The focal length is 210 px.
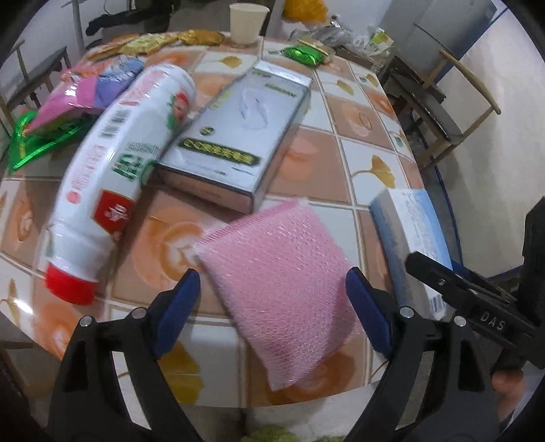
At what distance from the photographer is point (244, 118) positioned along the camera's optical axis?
0.537 feet

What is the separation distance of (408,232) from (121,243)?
23.2cm

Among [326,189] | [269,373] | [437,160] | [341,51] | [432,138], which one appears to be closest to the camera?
[269,373]

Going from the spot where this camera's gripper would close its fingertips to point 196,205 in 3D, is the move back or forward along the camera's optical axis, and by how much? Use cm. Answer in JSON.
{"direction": "forward", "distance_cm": 2.4}

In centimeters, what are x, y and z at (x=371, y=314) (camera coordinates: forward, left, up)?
(7.5, -4.1, -4.2)

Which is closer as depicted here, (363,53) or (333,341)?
(333,341)

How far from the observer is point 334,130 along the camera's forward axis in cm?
23.5

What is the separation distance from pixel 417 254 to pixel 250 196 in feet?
0.436

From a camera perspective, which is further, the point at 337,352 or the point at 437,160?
the point at 437,160

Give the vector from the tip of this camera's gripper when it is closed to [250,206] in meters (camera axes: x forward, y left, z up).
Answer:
(0.007, 0.015, 0.041)

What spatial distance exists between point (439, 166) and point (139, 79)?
1645mm

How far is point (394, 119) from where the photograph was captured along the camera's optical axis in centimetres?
30.9

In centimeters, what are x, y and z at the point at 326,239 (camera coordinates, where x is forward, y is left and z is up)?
(13.6, -3.5, -1.5)

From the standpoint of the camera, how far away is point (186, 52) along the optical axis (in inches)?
10.18

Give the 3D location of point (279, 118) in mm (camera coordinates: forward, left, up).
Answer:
(173, -5, 88)

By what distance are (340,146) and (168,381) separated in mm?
274

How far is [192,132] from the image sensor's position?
0.491ft

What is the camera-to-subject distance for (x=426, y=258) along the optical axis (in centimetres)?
12.6

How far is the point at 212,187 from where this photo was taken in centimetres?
13.3

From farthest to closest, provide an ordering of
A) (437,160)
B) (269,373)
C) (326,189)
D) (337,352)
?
(437,160), (326,189), (337,352), (269,373)

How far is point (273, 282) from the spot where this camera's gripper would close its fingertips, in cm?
1.2

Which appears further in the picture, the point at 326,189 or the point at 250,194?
the point at 326,189

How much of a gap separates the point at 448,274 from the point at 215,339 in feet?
0.552

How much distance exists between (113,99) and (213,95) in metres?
0.125

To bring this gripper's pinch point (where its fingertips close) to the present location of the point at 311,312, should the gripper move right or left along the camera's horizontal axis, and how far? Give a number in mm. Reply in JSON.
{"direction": "right", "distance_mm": 23}

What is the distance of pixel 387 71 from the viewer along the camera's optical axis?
98.6cm

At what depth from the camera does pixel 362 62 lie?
41.53 inches
